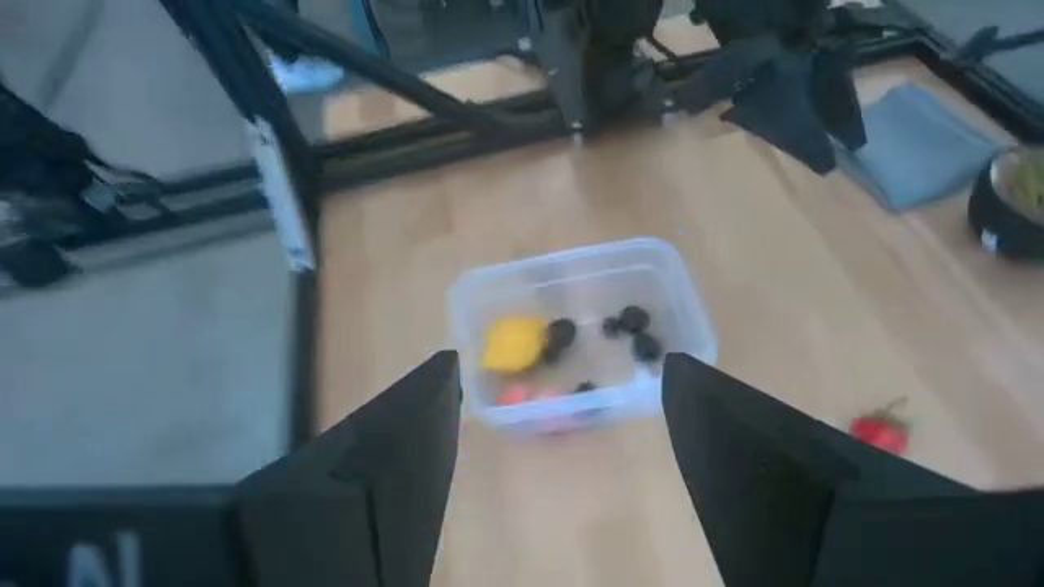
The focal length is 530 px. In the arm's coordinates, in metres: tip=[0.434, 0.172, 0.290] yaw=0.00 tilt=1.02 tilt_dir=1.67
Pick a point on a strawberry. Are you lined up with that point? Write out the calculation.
Strawberry: at (878, 429)
Going straight down, the gripper lands: below the picture
Offset right in the picture: about 0.194 m
Offset up in the picture: about 0.096 m
Picture right, in the arm's axes = (cos(yaw), sin(yaw)) = (cos(0.00), sin(0.00)) = (1.000, 0.000)
Picture up, in the arm's axes = (-sin(yaw), cos(yaw)) = (0.000, 1.000)
Move = offset right * picture right + offset up * picture up = 0.194 * (1.000, 0.000) + 0.096 * (0.000, 1.000) = (0.194, 0.096) m
Target = tip + move = (0.434, 0.172) + (0.194, 0.096) = (0.628, 0.268) m
Length of the move = sqrt(0.194^2 + 0.096^2) = 0.216 m
Lined up (within 0.02 m)? 0.216 >= 0.02, so no
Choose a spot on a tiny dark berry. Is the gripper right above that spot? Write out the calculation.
Tiny dark berry: at (632, 317)
Going straight down, the gripper lands: below the picture
Offset right in the picture: about 0.038 m
Offset up in the picture: about 0.210 m
Picture right, in the arm's axes = (cos(yaw), sin(yaw)) = (cos(0.00), sin(0.00)) = (1.000, 0.000)
Picture up, in the arm's axes = (-sin(yaw), cos(yaw)) = (0.000, 1.000)
Move = offset right * picture right + offset up * picture up = 0.038 * (1.000, 0.000) + 0.210 * (0.000, 1.000) = (0.038, 0.210) m
Target = tip + move = (0.434, 0.172) + (0.038, 0.210) = (0.472, 0.382) m
Length of the move = sqrt(0.038^2 + 0.210^2) = 0.213 m
Lined up (within 0.02 m)? 0.213 >= 0.02, so no
